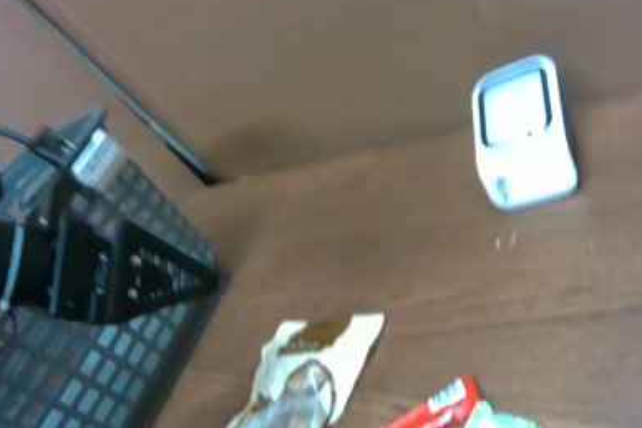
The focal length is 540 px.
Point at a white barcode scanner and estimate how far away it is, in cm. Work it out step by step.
Location: (525, 165)
Endpoints: (506, 65), (533, 202)
Apparent size = √((533 - 506)² + (202 - 65)²) = 140 px
Real size ≈ 14.4 cm
Distance from the camera = focal length × real size / apparent size = 540 × 14.4 / 140 = 55.5 cm
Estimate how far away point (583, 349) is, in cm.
42.4
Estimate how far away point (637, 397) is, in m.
0.38
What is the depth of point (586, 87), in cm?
59.4
